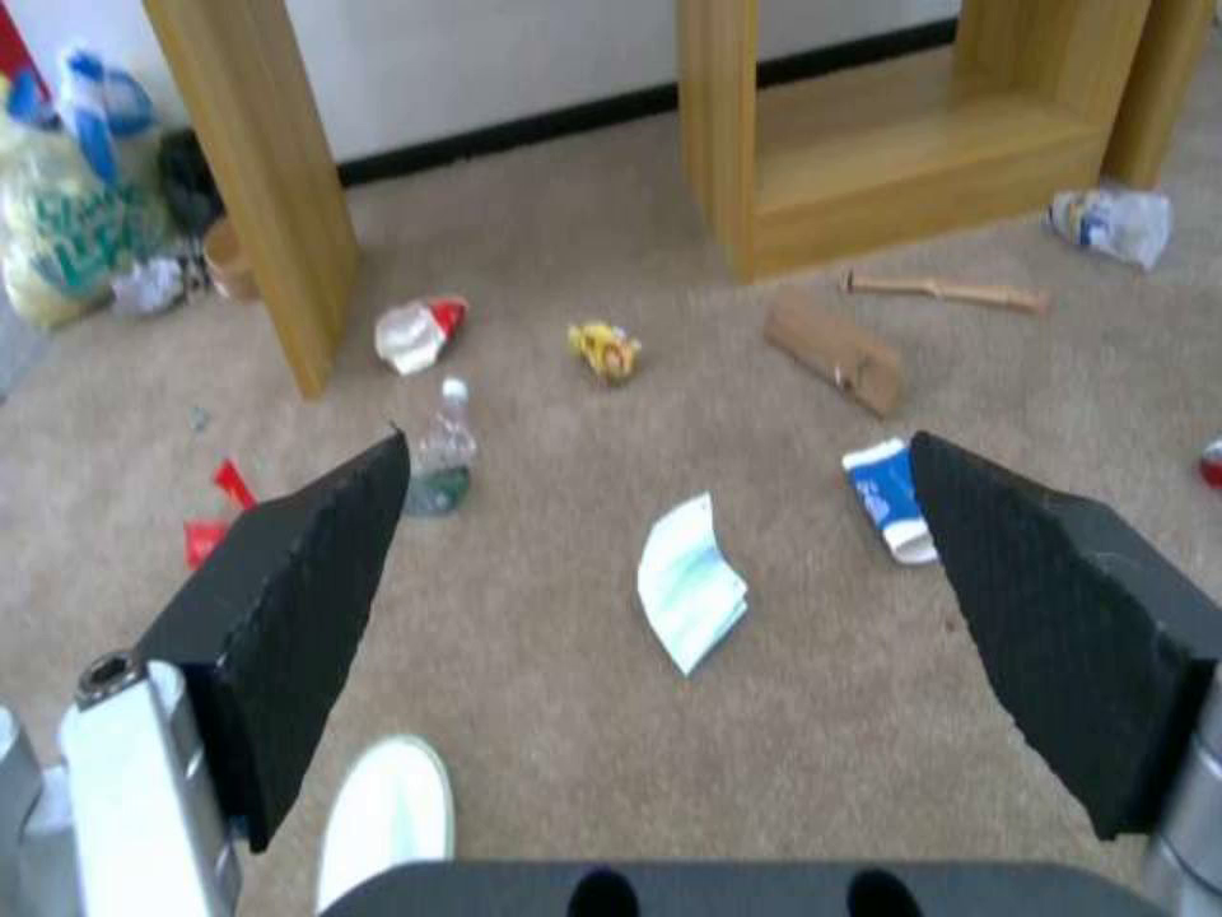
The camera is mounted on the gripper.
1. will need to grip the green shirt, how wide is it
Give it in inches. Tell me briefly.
I don't see any green shirt in this image.
